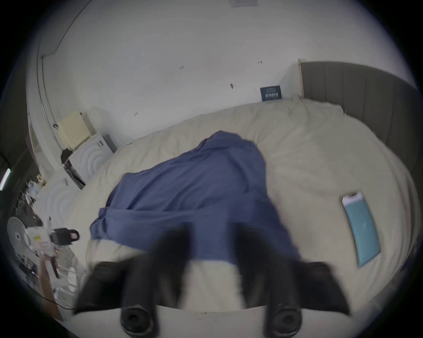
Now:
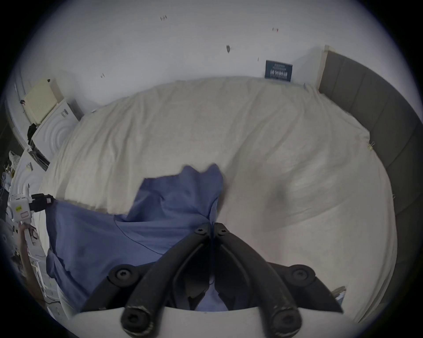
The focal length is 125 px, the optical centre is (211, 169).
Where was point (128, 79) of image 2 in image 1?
[159, 117]
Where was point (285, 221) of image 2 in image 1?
[283, 157]
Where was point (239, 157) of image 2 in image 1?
[251, 140]
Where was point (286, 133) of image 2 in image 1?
[276, 125]
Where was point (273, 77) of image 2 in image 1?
[268, 99]
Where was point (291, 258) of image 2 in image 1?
[294, 172]
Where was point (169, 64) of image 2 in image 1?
[191, 104]
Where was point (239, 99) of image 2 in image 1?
[246, 117]
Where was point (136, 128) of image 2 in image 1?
[182, 142]
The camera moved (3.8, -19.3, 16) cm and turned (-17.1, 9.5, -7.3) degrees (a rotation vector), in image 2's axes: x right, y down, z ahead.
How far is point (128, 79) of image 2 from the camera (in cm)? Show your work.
Same point in image 1: (159, 117)
Lens distortion: too large to triangulate
Estimated depth ~ 63.0 cm
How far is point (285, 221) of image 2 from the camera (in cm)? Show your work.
Same point in image 1: (283, 157)
Lens distortion: too large to triangulate
Estimated depth ~ 17.0 cm
